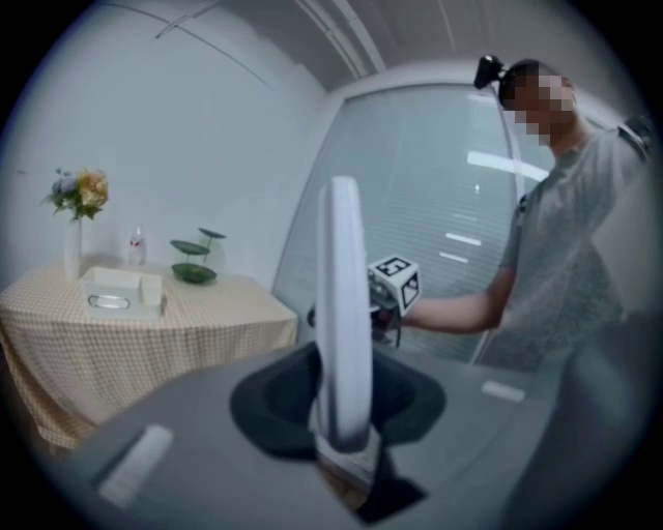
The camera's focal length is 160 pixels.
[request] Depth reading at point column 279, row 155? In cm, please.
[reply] 98.0
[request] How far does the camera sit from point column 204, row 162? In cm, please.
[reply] 65.8
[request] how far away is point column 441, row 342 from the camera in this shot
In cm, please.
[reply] 45.1
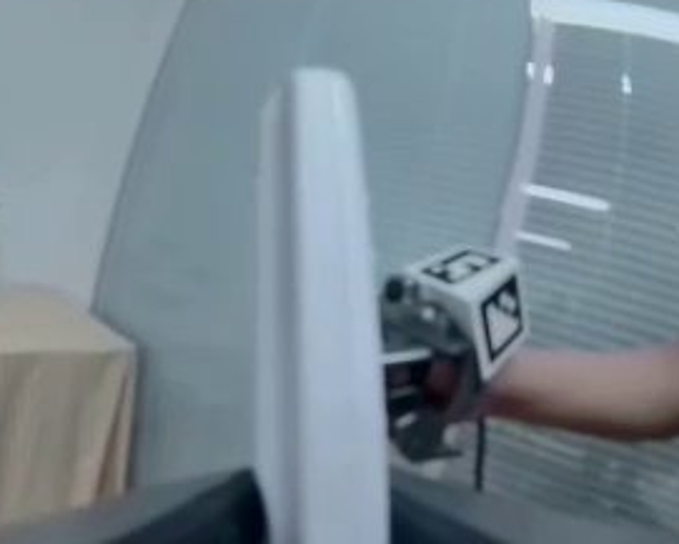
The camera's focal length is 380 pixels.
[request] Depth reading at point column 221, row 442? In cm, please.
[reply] 81.4
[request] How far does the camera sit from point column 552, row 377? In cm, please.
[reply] 28.0
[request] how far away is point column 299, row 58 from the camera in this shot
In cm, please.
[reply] 85.8
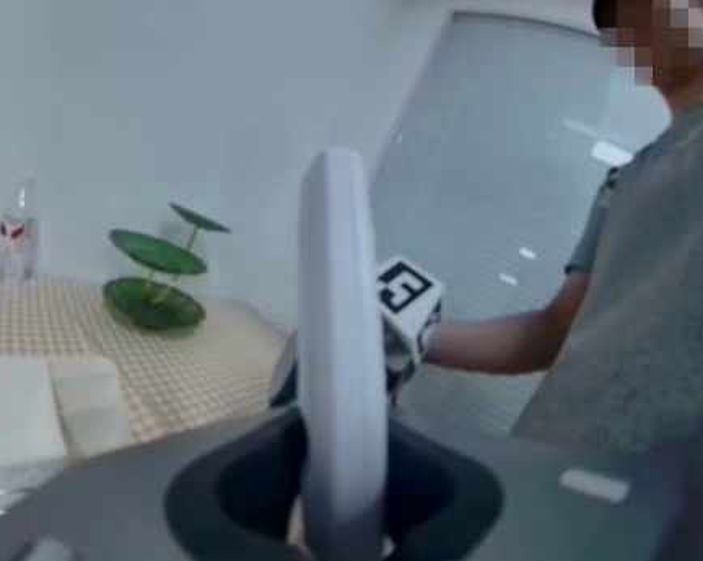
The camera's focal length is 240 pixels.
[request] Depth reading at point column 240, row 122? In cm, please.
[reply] 61.5
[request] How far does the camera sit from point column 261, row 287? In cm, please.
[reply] 89.7
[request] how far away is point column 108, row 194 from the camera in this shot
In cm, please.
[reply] 41.4
